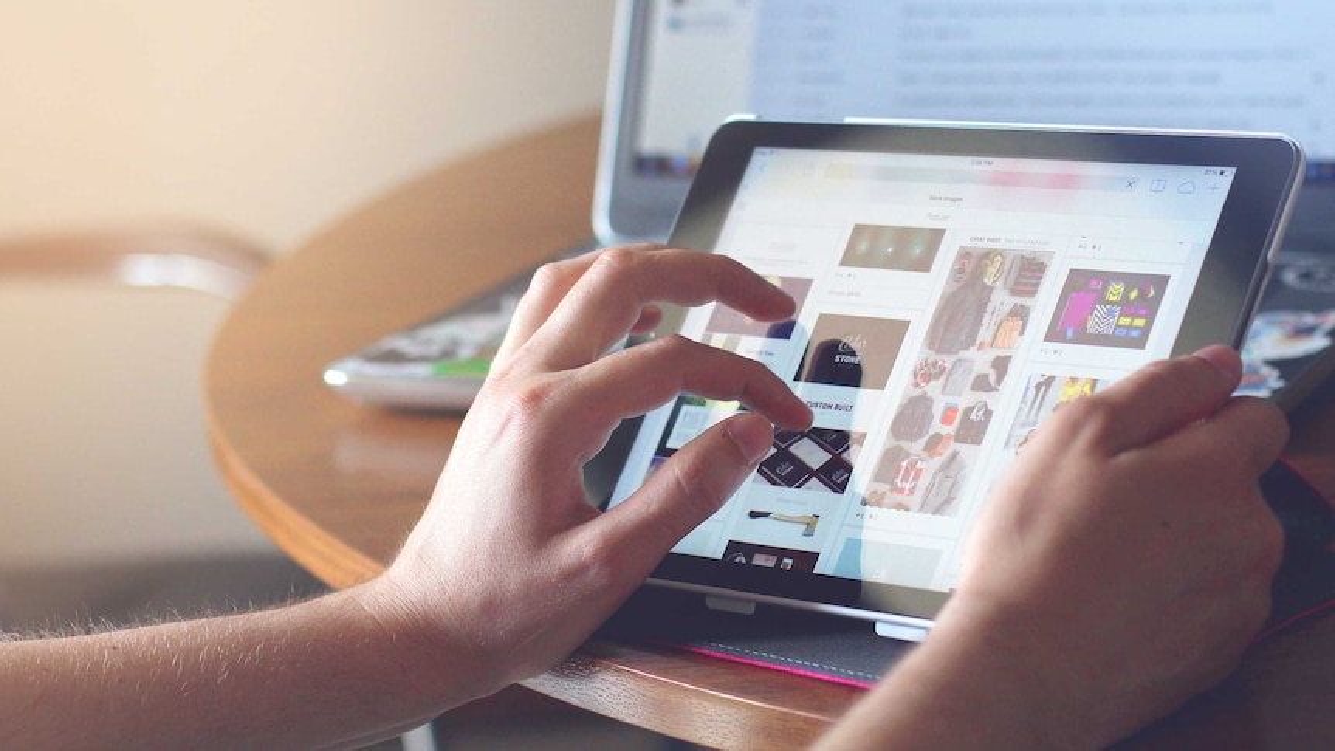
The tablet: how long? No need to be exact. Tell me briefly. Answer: 24 centimeters end to end.
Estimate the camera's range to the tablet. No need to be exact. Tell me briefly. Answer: 64 centimeters.
